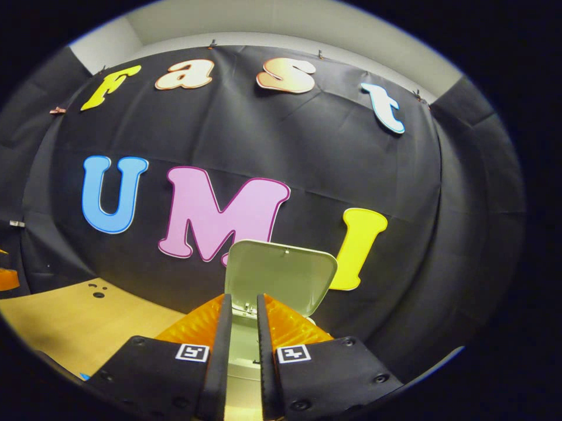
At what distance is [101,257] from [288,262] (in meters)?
0.743

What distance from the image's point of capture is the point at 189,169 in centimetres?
47.0

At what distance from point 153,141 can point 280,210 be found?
464mm

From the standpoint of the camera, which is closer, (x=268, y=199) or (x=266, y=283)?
(x=266, y=283)

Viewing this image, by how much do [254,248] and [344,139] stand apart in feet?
1.466

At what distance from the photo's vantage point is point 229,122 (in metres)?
0.481

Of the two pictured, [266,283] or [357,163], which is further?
[357,163]

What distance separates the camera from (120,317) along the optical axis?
1.158 feet

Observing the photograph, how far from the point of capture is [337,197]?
20.34 inches

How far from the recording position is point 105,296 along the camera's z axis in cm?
41.2

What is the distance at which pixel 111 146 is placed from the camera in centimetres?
41.1

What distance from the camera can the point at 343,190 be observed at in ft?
1.698

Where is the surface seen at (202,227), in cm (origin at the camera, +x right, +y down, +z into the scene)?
(-21.7, 5.4, 48.6)

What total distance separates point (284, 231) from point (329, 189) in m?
0.182

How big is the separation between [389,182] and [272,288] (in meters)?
0.499

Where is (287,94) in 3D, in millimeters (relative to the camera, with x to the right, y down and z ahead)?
(40, -421, 498)

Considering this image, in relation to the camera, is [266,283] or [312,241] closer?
[266,283]

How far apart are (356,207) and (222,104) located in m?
0.536

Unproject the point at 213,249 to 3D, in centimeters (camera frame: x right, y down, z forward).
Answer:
(-18.7, 12.6, 49.6)

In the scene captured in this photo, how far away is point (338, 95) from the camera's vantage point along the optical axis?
1.664 feet

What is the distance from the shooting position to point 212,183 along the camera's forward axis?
0.482 meters
